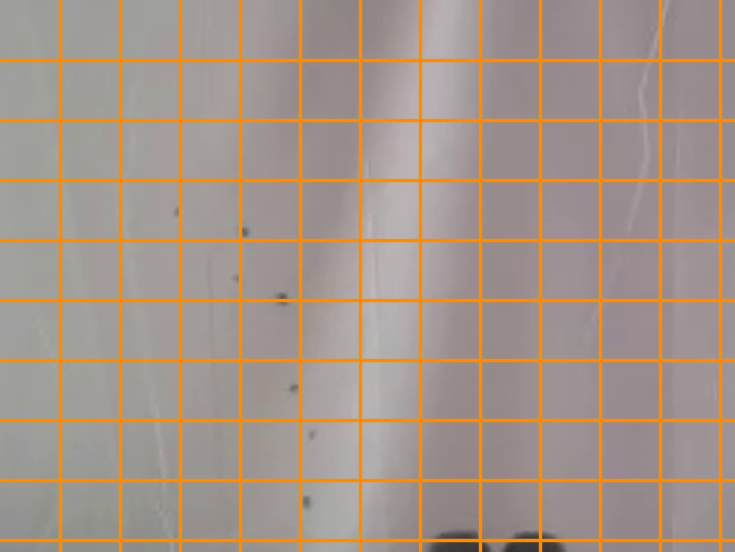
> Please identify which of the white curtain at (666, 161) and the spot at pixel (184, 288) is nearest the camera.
white curtain at (666, 161)
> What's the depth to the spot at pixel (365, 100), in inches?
35.1
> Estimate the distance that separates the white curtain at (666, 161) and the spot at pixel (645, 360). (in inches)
6.3
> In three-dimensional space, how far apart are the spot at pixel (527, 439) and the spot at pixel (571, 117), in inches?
10.6
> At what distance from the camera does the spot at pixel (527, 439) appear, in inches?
36.6
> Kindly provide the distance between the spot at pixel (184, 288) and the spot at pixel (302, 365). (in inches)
4.8
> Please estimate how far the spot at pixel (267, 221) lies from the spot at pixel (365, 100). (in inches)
5.3
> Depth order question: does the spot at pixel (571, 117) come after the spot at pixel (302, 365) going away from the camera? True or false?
false
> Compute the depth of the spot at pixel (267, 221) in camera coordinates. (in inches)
37.4
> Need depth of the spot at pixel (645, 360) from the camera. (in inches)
34.5
